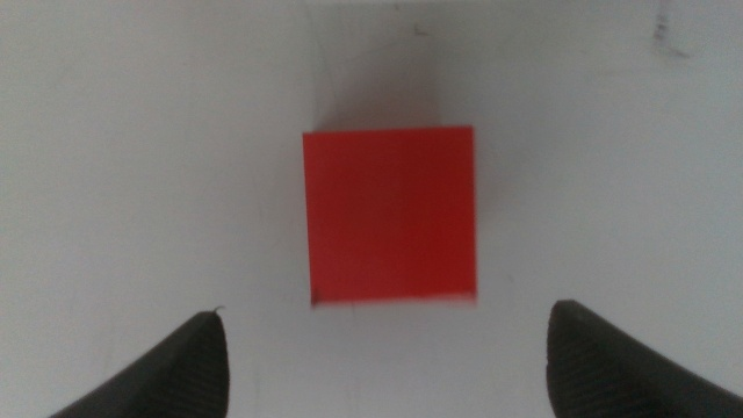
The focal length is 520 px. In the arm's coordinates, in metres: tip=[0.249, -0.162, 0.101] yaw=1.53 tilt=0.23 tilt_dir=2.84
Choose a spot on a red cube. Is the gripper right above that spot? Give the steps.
Red cube: at (388, 178)
Going straight down, the gripper lands at: (382, 291)
Offset right in the image ≈ 0.003 m
Offset up in the image ≈ 0.032 m
Image right, in the arm's axes = (cos(yaw), sin(yaw)) = (cos(1.53), sin(1.53)) = (0.041, 0.999)
Image up, in the arm's axes = (-sin(yaw), cos(yaw)) = (-0.999, 0.041)
Move = offset right × image right + offset up × image up = 0.003 × (0.041, 0.999) + 0.032 × (-0.999, 0.041) = (-0.032, 0.004) m
Goal = tip + move = (0.249, -0.162) + (-0.032, 0.004) = (0.217, -0.158) m
Distance to move = √((-0.032)² + 0.004²) = 0.032 m
Lined up (within 0.02 m)? 0.032 ≥ 0.02, so no
